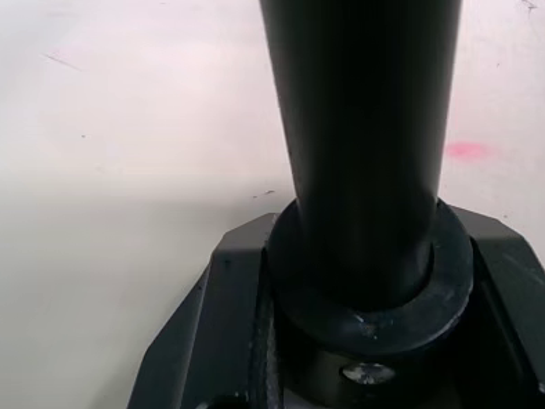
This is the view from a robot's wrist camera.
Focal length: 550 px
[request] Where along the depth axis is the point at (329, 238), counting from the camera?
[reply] 0.063 m
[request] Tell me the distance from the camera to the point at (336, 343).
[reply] 0.068 m
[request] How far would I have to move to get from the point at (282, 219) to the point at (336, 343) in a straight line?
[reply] 0.019 m
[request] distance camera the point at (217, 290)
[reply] 0.069 m
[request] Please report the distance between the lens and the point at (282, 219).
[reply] 0.078 m
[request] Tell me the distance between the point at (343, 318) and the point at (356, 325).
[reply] 0.002 m
